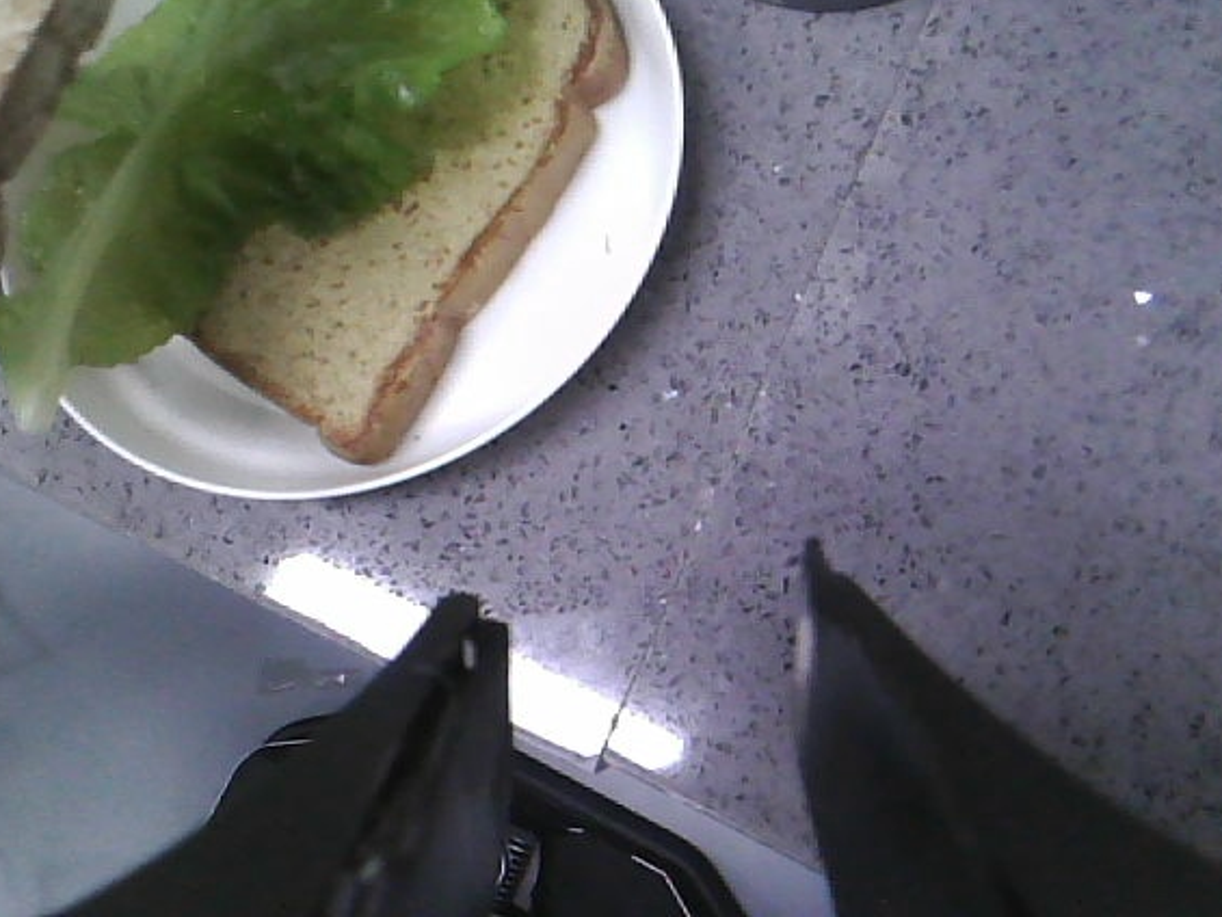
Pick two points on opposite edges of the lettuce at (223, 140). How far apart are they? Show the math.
Actual span ≈ 7.6 cm
Edges: (113, 46), (328, 230)
Span in the image = √((328 − 113)² + (230 − 46)²) = 283 px
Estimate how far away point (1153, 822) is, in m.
0.220
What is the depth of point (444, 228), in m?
0.260
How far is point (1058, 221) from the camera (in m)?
0.258
